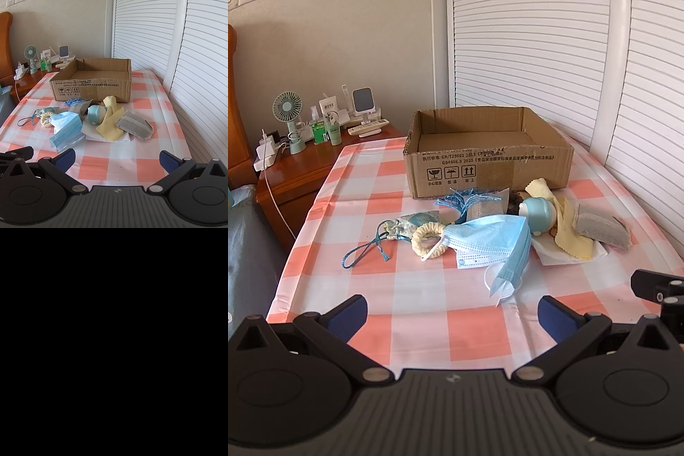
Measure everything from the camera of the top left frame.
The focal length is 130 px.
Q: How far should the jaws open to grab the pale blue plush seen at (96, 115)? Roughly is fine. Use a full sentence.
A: The pale blue plush seen at (96, 115) has a width of 42 millimetres.
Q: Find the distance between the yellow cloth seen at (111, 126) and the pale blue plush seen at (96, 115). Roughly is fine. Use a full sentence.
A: The distance separating the yellow cloth seen at (111, 126) and the pale blue plush seen at (96, 115) is roughly 45 millimetres.
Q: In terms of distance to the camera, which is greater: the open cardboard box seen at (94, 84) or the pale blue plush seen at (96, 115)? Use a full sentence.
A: Of the two, the open cardboard box seen at (94, 84) and the pale blue plush seen at (96, 115), the farther is the open cardboard box.
